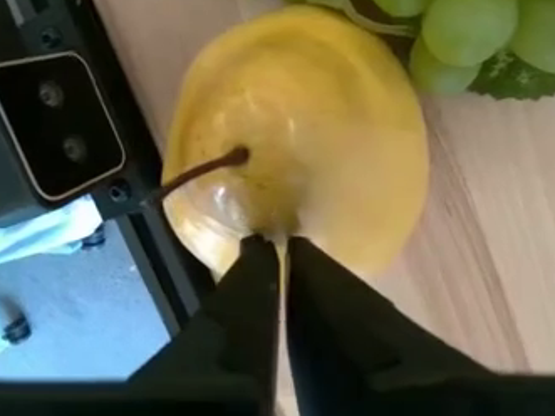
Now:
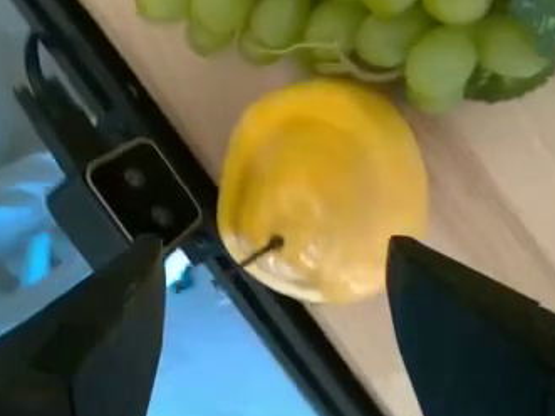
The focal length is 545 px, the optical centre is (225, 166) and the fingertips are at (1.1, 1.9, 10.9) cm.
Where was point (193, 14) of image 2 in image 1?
out of view
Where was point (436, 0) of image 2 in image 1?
out of view
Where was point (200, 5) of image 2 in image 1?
out of view
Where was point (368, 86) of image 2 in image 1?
[367, 31]
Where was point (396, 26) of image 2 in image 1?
out of view
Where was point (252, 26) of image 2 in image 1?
out of view
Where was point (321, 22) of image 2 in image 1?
out of view
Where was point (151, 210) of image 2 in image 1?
[63, 141]
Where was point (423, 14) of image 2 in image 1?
out of view
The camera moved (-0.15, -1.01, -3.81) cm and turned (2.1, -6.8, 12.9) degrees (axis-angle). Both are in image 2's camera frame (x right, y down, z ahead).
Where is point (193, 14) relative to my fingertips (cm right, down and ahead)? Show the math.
In image 1: out of view, so can't triangulate
Estimated depth ~ 17.4 cm
Right of the camera = (x - centre x) * depth / focal length = (193 - 225) * 17.4 / 545 = -1.0 cm
Down from the camera = (y - centre y) * depth / focal length = (14 - 166) * 17.4 / 545 = -4.9 cm
Offset = (right, down, depth) - fingertips = (-1.0, -4.9, 17.4) - (1.1, 1.9, 10.9) = (-2.1, -6.8, 6.5) cm
Between the fingers? no
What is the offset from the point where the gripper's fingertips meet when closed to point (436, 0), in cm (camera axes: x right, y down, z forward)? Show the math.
In image 1: out of view, so can't triangulate
Estimated depth ~ 13.8 cm
Right of the camera = (x - centre x) * depth / focal length = (436 - 225) * 13.8 / 545 = 5.3 cm
Down from the camera = (y - centre y) * depth / focal length = (0 - 166) * 13.8 / 545 = -4.2 cm
Offset = (right, down, depth) - fingertips = (5.3, -4.2, 13.8) - (1.1, 1.9, 10.9) = (4.2, -6.1, 2.9) cm
Between the fingers? no
